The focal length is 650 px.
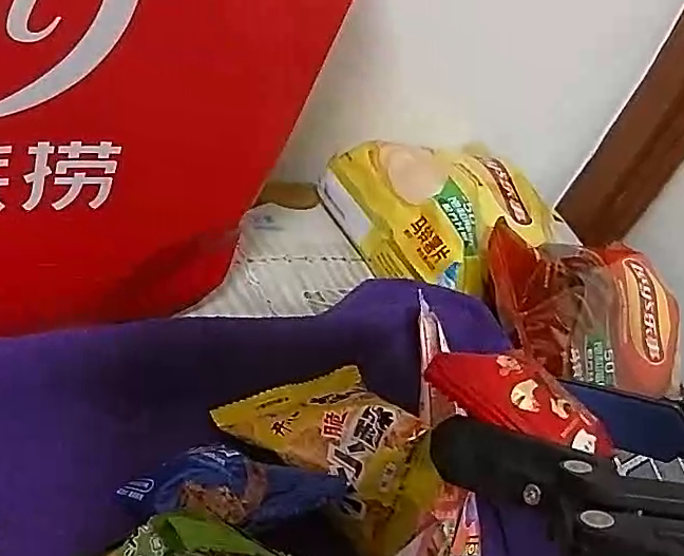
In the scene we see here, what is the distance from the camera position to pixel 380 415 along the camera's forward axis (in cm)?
21.6

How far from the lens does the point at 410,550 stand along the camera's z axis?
0.18 metres

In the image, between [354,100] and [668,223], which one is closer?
[354,100]

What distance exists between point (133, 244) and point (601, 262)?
0.26m

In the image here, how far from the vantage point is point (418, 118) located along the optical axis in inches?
17.51

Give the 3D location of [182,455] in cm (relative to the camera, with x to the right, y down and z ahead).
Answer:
(-5.6, 6.2, 21.6)

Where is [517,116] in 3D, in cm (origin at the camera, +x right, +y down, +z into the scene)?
(14.6, -13.4, 50.4)

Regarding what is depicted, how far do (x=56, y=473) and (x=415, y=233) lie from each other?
221 mm

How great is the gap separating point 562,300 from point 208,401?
7.53 inches

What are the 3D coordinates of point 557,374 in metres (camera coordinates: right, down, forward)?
(0.110, 0.042, 0.312)

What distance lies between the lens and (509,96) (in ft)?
1.58

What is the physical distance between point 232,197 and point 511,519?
0.18m

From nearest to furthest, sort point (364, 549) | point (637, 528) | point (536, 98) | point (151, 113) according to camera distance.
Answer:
point (637, 528), point (151, 113), point (364, 549), point (536, 98)

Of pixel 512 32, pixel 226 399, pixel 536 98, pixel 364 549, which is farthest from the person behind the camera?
pixel 536 98

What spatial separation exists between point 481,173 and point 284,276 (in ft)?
0.47

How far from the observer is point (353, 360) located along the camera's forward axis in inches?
10.96

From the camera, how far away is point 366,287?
0.33 meters

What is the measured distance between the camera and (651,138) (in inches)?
22.49

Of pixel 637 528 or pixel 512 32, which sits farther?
pixel 512 32

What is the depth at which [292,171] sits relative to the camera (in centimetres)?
41.1

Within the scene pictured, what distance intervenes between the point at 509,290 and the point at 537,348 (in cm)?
3.4

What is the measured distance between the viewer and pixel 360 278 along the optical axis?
0.37 m

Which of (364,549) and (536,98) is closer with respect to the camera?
(364,549)
